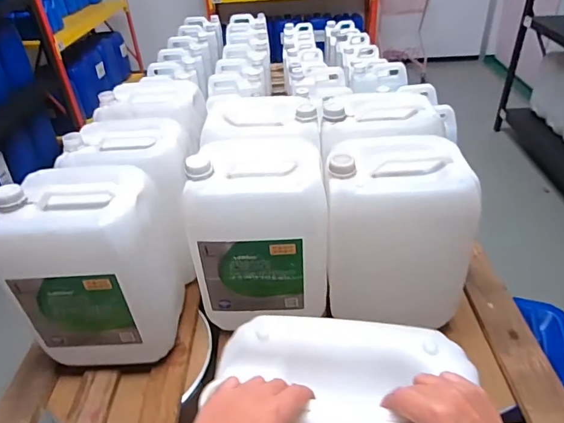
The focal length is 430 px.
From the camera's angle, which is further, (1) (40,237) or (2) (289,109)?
(2) (289,109)

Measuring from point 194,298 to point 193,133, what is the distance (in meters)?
0.425

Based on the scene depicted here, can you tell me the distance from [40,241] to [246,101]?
606mm

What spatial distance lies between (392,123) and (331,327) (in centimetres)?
66.4

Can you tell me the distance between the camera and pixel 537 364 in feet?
2.976

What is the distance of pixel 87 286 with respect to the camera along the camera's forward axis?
2.578 ft

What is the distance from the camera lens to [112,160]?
0.919 m

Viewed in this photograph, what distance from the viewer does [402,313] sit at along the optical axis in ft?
2.923

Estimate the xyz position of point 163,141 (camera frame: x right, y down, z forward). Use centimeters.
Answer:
(-26.9, -16.0, 98.0)

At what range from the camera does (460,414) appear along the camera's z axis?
13.42 inches

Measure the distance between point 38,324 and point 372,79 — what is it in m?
1.264

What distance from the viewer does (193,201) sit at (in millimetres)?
786

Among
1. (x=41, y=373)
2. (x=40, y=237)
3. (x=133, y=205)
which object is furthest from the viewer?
(x=41, y=373)

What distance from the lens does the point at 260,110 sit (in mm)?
1083

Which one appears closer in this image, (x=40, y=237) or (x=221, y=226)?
(x=40, y=237)

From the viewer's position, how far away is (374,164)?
876 mm

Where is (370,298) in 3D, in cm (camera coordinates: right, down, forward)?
(18.4, 18.1, 89.4)

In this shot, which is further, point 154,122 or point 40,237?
point 154,122

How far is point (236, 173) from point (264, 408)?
57.2 centimetres

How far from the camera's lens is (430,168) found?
2.710 ft

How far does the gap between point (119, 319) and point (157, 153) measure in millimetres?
359

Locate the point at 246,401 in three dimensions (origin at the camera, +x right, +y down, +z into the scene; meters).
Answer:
(-0.030, 0.157, 0.358)

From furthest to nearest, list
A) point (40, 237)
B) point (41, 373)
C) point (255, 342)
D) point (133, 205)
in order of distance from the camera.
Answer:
point (41, 373)
point (133, 205)
point (40, 237)
point (255, 342)
